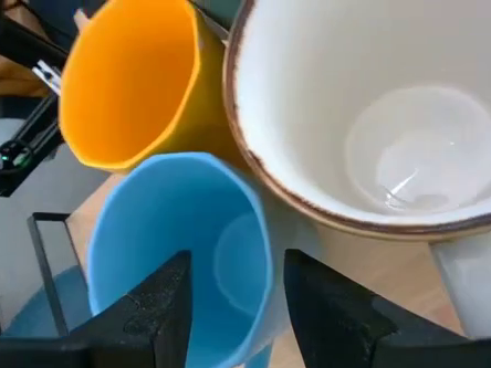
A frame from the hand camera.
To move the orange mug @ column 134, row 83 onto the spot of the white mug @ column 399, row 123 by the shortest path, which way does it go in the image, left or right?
right
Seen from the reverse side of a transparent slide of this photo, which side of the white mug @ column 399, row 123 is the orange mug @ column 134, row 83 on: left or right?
right
